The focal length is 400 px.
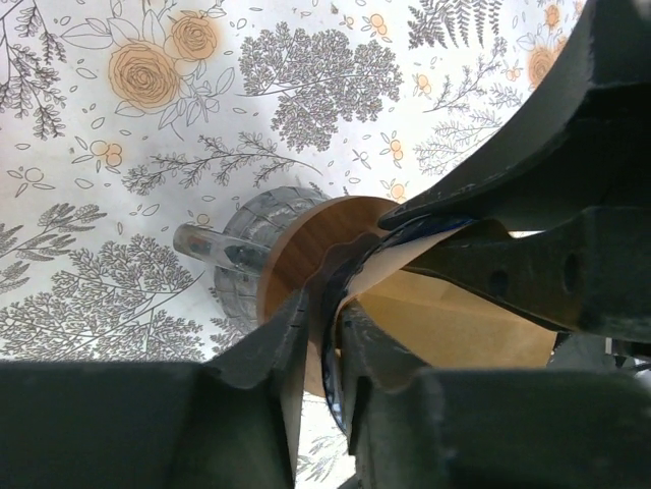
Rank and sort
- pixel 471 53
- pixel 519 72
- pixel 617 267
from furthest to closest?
pixel 519 72 > pixel 471 53 > pixel 617 267

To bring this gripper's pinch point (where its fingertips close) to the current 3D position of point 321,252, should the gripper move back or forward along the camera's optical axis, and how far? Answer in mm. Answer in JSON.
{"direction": "forward", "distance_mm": 25}

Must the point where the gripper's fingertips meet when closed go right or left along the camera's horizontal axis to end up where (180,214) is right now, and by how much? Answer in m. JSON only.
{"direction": "left", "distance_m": 0.092}

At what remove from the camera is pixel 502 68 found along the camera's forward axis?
36.8cm

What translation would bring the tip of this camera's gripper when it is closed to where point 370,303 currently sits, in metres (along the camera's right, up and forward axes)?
(0.020, -0.003, 0.014)

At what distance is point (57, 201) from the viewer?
0.738 ft

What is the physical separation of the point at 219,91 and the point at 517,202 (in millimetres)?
210

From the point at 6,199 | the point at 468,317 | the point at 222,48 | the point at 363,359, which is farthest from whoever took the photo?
the point at 222,48

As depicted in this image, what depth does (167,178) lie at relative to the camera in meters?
0.250

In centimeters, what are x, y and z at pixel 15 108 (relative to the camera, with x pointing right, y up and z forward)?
(-16.9, 7.6, 21.4)

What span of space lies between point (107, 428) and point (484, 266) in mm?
102

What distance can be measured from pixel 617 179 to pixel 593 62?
0.041 metres

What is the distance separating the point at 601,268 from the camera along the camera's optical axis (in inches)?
2.50

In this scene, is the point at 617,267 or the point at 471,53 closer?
the point at 617,267

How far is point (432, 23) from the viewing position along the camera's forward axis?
0.329 metres

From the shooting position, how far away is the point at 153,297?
251 mm

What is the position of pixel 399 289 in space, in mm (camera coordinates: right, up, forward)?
(29, -17, 161)

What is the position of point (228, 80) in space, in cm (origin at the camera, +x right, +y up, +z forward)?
(-6.5, 11.1, 26.1)

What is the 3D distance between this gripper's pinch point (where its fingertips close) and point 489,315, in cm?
6.6

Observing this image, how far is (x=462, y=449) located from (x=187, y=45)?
0.917 feet

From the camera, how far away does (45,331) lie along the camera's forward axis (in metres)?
0.227

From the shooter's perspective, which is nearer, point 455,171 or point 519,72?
point 455,171

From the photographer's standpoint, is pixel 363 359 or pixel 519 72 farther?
pixel 519 72

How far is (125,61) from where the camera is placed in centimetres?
23.4

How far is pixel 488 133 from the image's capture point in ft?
1.199

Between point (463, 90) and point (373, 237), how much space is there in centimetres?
23.7

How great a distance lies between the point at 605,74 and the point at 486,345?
110 mm
